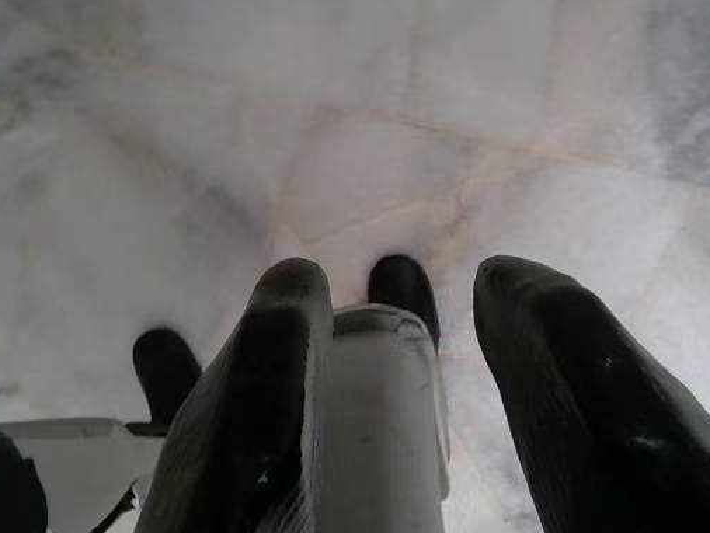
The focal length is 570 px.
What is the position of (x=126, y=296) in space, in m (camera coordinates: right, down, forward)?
(-0.276, 0.037, 0.682)

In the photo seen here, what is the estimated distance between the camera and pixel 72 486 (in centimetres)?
38.1

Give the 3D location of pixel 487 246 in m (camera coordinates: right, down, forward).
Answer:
(0.146, -0.022, 0.621)

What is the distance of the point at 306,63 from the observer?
64.9cm

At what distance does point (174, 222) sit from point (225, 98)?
0.526 ft

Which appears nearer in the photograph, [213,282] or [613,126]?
[613,126]

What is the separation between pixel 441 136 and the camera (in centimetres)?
62.6

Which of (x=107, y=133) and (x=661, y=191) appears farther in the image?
(x=107, y=133)

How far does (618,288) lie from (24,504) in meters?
0.56

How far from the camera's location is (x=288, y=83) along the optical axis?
2.139ft

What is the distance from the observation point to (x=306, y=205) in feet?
2.13

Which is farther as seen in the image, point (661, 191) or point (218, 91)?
point (218, 91)

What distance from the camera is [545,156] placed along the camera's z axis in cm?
61.1

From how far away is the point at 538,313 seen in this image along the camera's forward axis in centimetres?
7.5

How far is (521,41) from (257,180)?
1.101 ft

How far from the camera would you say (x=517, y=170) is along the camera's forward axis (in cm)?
61.5

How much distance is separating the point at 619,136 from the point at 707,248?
14.8 centimetres

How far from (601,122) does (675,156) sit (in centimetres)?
8.4

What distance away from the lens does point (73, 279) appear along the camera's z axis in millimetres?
693

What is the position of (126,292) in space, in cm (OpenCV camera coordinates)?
(-27.7, 3.2, 68.2)

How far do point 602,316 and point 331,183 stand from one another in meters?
0.58
